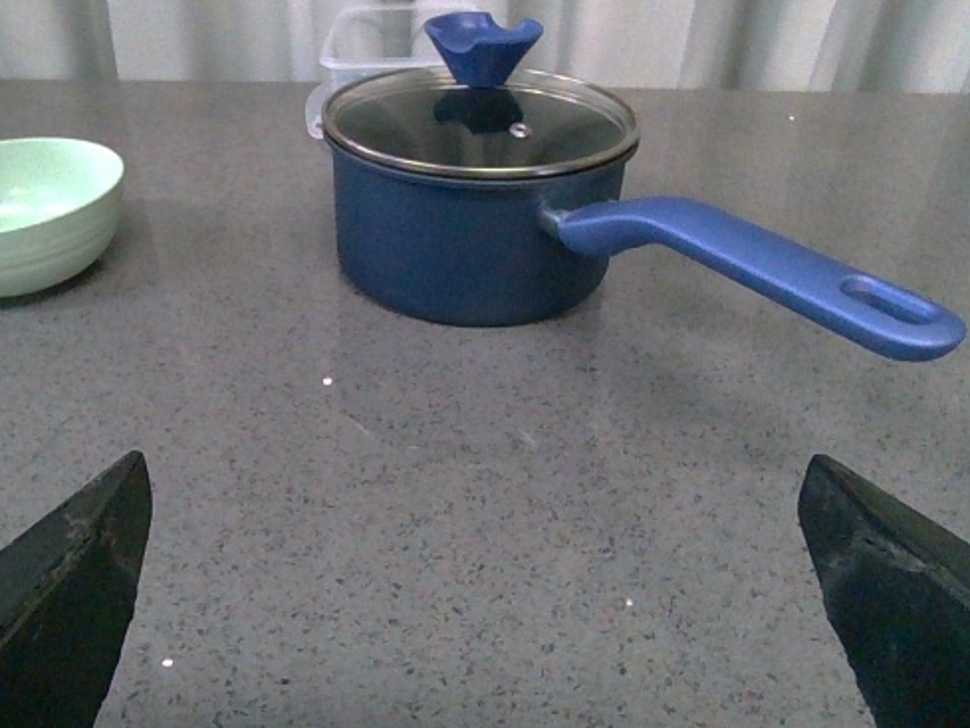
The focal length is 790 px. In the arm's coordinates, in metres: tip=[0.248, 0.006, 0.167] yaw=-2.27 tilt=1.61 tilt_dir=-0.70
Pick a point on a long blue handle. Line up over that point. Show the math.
Long blue handle: at (873, 312)
Where the gripper would land: below the image
Error right in the image ≈ 0.143 m
Error up in the image ≈ 0.142 m
Image right, in the arm's axes = (cos(yaw), sin(yaw)) = (cos(-2.27), sin(-2.27)) = (-0.644, -0.765)
Image up, in the arm's axes = (-sin(yaw), cos(yaw)) = (0.765, -0.644)
Move = error right × image right + error up × image up = 0.143 × (-0.644, -0.765) + 0.142 × (0.765, -0.644) = (0.017, -0.201) m
Goal = tip + move = (0.248, 0.006) + (0.017, -0.201) = (0.265, -0.195) m
Length of the move = √(0.017² + (-0.201)²) = 0.202 m
Already lined up (within 0.02 m)? 0.202 ≥ 0.02, so no
